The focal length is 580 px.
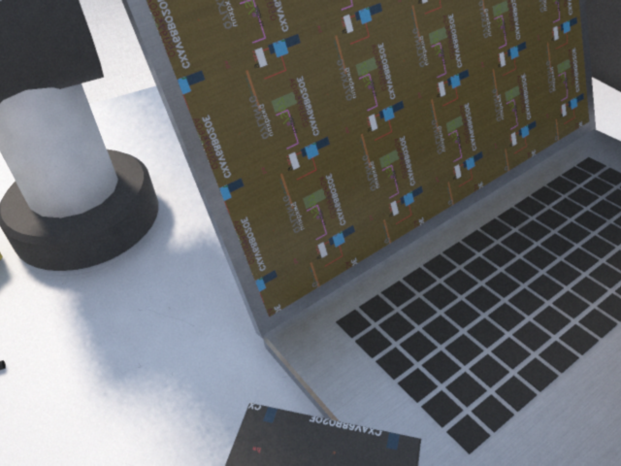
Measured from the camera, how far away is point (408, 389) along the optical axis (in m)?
0.32

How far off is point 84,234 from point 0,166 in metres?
0.19

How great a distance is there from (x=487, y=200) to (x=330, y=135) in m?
0.15

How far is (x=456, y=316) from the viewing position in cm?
35.8

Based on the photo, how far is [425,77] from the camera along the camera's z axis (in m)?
0.38

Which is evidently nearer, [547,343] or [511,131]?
[547,343]

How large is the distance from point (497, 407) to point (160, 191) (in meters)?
0.32

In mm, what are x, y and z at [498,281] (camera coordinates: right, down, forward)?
(124, 32, 377)

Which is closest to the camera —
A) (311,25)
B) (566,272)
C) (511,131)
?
(311,25)

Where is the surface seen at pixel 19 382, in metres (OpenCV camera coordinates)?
(-0.181, 0.093, 0.363)

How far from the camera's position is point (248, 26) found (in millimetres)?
311

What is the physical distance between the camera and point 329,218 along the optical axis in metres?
0.37

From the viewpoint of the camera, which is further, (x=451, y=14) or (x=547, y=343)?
(x=451, y=14)

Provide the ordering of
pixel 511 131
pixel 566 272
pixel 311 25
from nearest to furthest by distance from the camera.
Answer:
pixel 311 25
pixel 566 272
pixel 511 131

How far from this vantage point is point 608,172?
45.0cm

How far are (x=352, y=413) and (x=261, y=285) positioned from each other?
92 mm

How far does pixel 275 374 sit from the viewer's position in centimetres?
35.3

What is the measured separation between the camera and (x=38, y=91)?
1.190ft

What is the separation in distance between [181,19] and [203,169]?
77 mm

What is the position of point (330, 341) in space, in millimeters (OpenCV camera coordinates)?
(12, 66, 353)

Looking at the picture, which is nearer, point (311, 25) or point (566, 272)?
point (311, 25)

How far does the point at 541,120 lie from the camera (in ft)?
1.49

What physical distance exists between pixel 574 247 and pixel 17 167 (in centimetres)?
38.5
